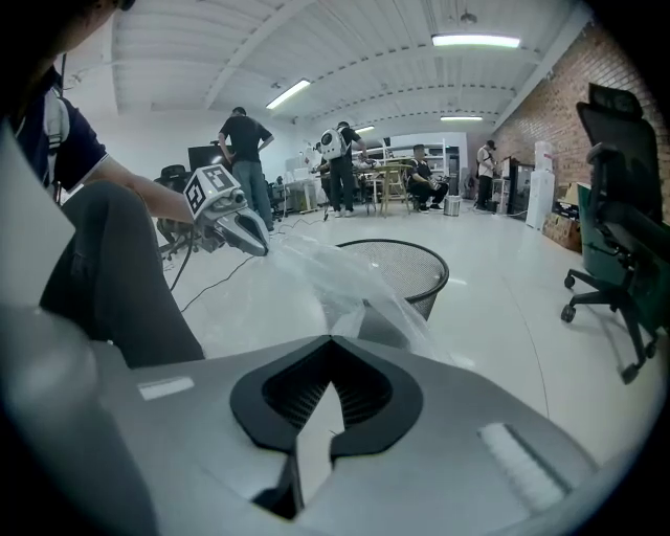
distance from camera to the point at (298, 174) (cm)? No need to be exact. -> approx. 312 cm
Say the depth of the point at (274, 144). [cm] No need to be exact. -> approx. 351 cm
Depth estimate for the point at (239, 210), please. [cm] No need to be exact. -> approx. 28 cm
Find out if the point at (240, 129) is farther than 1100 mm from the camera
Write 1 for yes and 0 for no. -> 1
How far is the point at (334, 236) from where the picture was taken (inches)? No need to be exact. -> approx. 57 in
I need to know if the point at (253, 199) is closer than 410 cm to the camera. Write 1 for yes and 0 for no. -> 1
